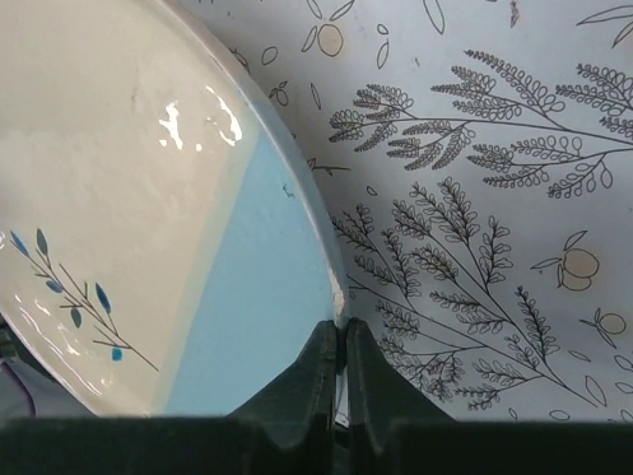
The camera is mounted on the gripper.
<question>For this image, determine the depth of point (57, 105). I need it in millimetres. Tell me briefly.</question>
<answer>I'd say 174 millimeters.</answer>
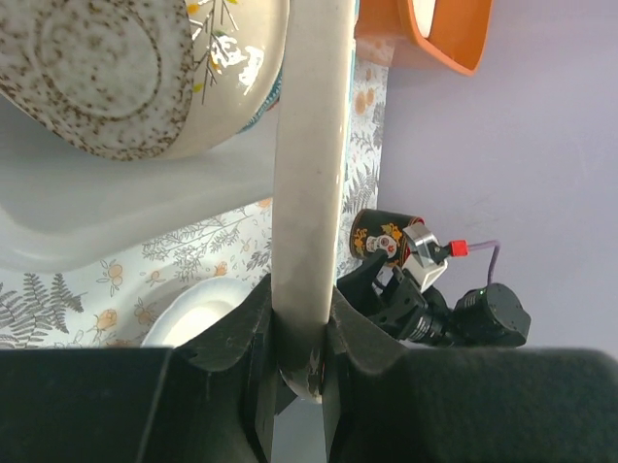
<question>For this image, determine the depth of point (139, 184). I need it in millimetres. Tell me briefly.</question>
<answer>I'd say 227 millimeters.</answer>
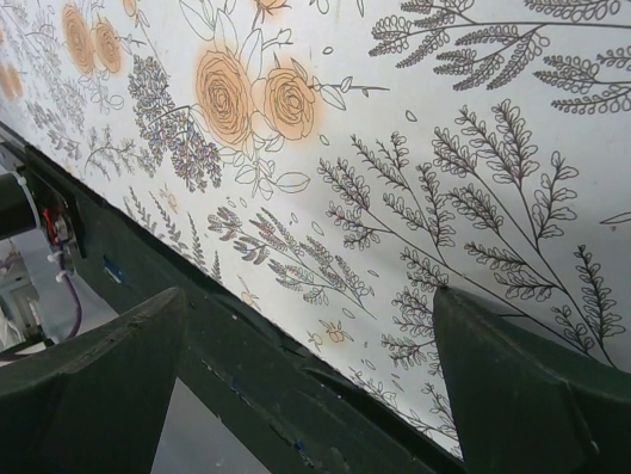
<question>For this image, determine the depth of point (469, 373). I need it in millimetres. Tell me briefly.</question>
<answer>I'd say 115 millimeters.</answer>
